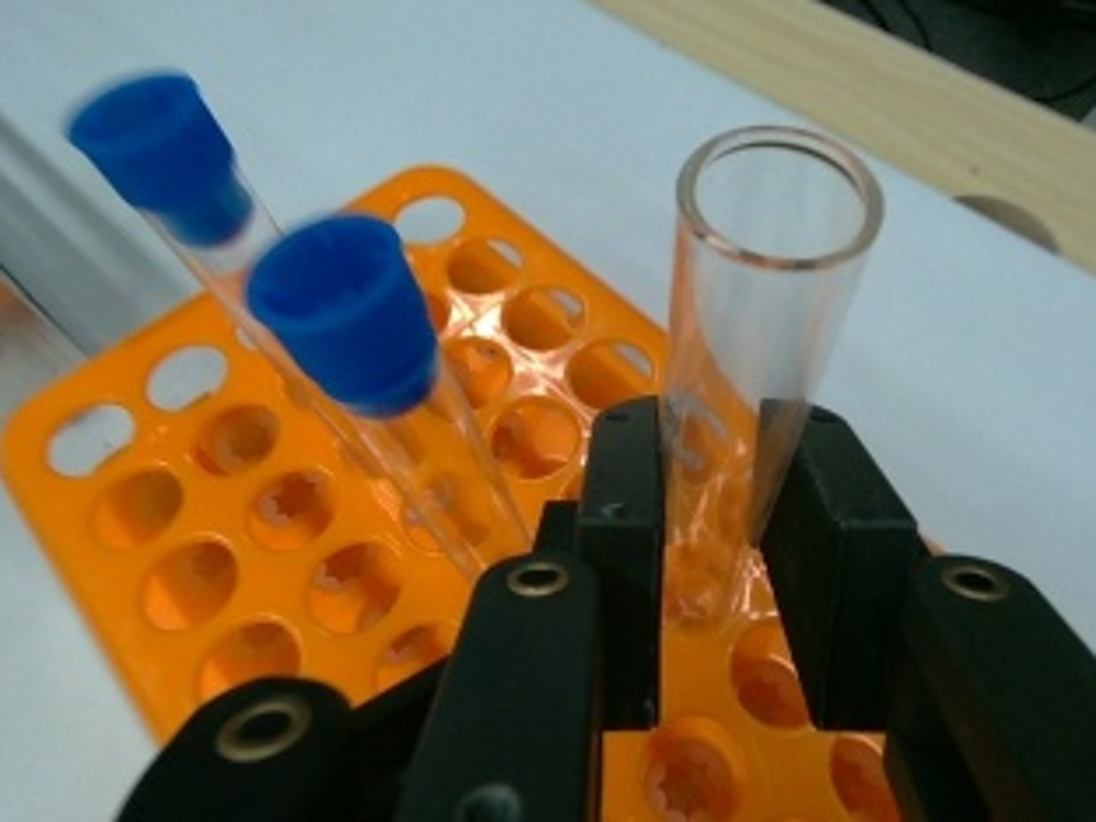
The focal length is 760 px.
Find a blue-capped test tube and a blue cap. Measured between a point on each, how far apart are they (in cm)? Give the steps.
Blue-capped test tube: pixel (334, 299), depth ~ 7.5 cm
Blue cap: pixel (145, 131), depth ~ 9.4 cm
Offset across the image ~ 3.9 cm
Depth offset = 9.4 - 7.5 = 1.9 cm
Distance = sqrt(offset across the image**2 + depth offset**2) = sqrt(3.9**2 + 1.9**2) = 4.3 cm
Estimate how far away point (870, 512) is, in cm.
7.4
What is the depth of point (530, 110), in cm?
28.9
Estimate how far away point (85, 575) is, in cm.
14.5
